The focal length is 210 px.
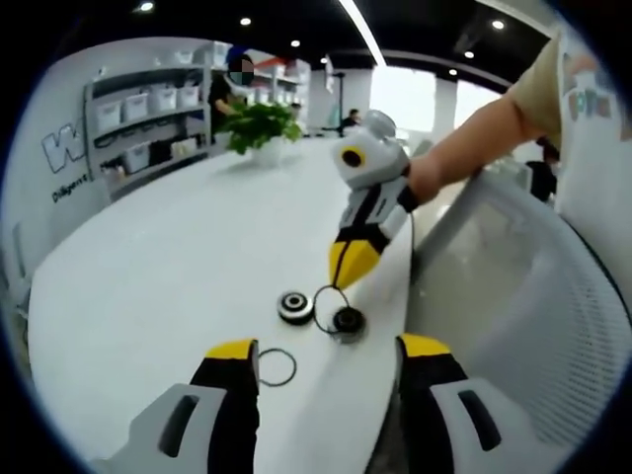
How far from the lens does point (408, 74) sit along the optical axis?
10.664 ft

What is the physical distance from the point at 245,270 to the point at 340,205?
28.4 centimetres

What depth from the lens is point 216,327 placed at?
0.22 metres

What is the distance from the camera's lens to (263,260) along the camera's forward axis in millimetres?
325

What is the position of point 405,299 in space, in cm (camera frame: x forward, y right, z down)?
(26.2, 11.0, 7.6)

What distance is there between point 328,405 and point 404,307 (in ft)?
0.51

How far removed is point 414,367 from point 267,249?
0.31m

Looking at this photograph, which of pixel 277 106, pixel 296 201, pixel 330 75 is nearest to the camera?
pixel 296 201

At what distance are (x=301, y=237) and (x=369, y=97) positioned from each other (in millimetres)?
4863

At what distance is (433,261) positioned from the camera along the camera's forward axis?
1.026 feet

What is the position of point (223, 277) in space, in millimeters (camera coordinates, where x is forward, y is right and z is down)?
(287, -150, 52)

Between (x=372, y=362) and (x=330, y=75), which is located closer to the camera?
(x=372, y=362)

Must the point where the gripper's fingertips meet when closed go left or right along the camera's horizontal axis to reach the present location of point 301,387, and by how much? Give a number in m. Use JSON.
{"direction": "left", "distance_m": 0.025}

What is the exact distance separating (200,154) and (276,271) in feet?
8.65

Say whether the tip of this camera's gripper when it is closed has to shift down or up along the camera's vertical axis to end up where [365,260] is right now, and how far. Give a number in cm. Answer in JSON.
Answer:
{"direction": "up", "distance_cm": 4.4}

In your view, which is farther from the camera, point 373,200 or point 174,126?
point 174,126

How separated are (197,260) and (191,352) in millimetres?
178

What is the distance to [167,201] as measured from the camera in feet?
1.79

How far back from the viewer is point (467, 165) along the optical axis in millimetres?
234

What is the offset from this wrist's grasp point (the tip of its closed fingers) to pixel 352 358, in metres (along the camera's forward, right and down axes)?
(0.080, 0.026, 0.062)

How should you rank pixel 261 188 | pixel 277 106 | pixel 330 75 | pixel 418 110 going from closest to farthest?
pixel 261 188, pixel 277 106, pixel 330 75, pixel 418 110

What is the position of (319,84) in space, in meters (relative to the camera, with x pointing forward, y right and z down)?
(3.710, -0.096, -3.537)

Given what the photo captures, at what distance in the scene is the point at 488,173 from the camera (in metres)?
0.22

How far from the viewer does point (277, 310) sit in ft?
0.74

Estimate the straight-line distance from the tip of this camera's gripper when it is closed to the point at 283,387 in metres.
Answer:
0.10

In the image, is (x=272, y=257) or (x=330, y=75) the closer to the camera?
(x=272, y=257)

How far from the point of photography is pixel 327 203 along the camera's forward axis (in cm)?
50.7
